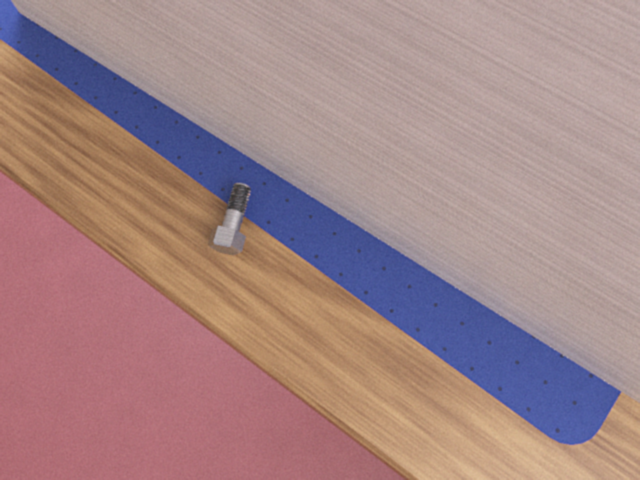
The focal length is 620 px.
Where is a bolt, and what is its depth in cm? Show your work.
Position in the image: (231, 223)
Edges: (223, 253), (243, 184)
Size in the image = sqrt((243 - 223)^2 + (253 - 184)^2) = 72 px
Real size: about 3.0 cm
Distance from the camera = focal length * real size / size in the image = 620 * 3.0 / 72 = 25.8 cm
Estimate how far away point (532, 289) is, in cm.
20.7
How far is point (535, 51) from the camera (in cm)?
11.8
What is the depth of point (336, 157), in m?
0.214
